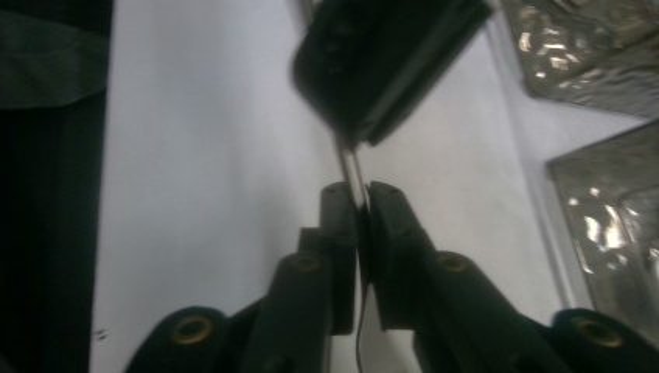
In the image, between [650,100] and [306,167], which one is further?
[650,100]

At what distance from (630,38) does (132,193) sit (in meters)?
0.256

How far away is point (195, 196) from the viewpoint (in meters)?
0.121

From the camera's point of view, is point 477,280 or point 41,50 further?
point 41,50

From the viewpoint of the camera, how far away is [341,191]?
0.096 meters

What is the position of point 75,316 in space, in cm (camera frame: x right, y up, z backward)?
(-8.3, -4.3, -11.0)

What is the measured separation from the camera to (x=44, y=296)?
116 mm

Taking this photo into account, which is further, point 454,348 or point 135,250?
point 135,250

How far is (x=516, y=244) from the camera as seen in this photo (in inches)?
7.36

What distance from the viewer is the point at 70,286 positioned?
0.371 feet

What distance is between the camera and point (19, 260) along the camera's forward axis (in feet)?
0.402

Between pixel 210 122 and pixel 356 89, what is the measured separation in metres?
0.082

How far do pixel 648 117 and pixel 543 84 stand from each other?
0.159m

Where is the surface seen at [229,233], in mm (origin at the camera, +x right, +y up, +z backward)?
(-36, -17, -122)

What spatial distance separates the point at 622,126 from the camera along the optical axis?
0.936ft

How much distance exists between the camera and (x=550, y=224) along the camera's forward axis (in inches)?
8.10

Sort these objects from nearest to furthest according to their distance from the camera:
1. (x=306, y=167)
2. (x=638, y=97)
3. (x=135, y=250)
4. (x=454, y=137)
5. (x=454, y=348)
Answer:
(x=454, y=348) < (x=135, y=250) < (x=306, y=167) < (x=454, y=137) < (x=638, y=97)

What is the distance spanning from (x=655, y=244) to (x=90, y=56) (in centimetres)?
30.6

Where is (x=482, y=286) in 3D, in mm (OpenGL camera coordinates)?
(28, -18, -61)

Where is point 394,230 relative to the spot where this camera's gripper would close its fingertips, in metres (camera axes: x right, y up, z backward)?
(0.006, -0.003, 0.036)

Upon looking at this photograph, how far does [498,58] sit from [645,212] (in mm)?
127

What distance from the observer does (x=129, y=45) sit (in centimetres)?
12.7

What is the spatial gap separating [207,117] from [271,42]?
1.96 inches

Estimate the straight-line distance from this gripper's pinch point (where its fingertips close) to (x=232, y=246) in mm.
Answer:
47

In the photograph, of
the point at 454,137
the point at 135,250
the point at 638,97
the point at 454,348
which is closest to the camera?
the point at 454,348

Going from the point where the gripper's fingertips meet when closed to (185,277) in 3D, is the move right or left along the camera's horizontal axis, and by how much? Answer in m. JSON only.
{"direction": "left", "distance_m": 0.057}

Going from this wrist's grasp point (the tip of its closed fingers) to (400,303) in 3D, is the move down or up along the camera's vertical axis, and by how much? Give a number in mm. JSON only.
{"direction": "down", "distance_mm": 20}
